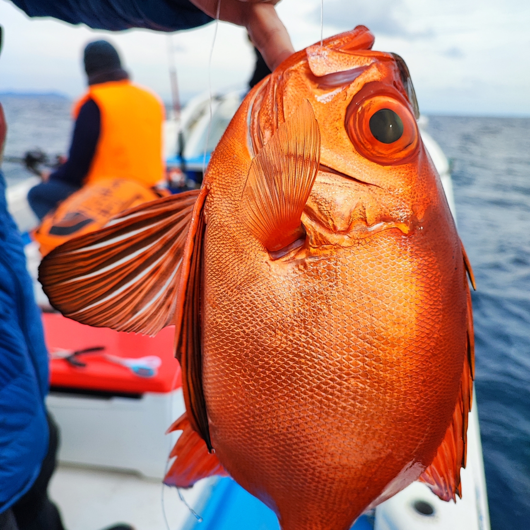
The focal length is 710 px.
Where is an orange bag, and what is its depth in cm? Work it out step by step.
Location: (90, 210)
Edge pixels: (35, 238), (141, 185)
Size in pixels = sqrt((141 - 35)^2 + (238 - 185)^2) = 119 px
Actual size ≈ 50.5 cm
Distance from the camera = focal length * actual size / size in pixels = 710 * 50.5 / 119 = 301.3 cm
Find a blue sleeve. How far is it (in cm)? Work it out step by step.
Location: (80, 145)
Edge pixels: (69, 183), (95, 102)
Size in pixels = sqrt((95 - 69)^2 + (183 - 102)^2) = 85 px
Actual size ≈ 42.8 cm
Distance from the camera = focal length * actual size / size in pixels = 710 * 42.8 / 85 = 357.5 cm
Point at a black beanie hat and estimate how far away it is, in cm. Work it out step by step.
Location: (102, 63)
Edge pixels: (89, 42), (114, 80)
Size in pixels = sqrt((114 - 89)^2 + (80 - 42)^2) = 45 px
Actual size ≈ 23.7 cm
Distance from the camera = focal length * actual size / size in pixels = 710 * 23.7 / 45 = 373.9 cm
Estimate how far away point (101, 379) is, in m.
2.411
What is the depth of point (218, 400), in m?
1.470
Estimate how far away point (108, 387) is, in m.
2.412
